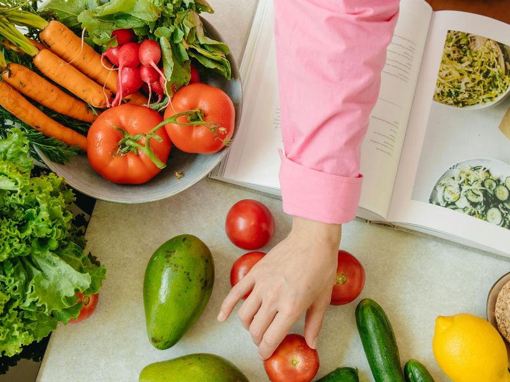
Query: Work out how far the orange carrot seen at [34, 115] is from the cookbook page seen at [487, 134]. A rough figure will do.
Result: 0.53 m
